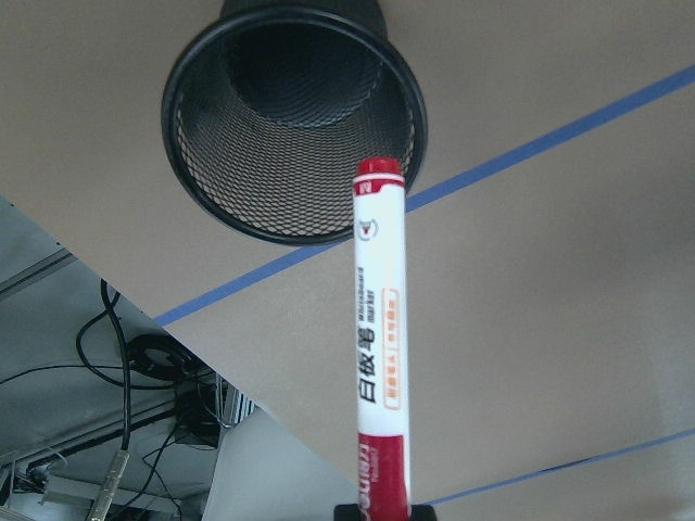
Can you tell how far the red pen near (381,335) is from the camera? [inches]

about 5.1in

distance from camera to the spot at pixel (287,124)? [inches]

about 11.0in

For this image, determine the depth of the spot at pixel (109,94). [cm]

about 26.9cm

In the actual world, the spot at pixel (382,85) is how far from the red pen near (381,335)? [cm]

about 16.4cm

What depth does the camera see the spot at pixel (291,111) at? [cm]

about 27.4cm

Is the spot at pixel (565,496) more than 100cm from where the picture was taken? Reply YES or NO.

NO

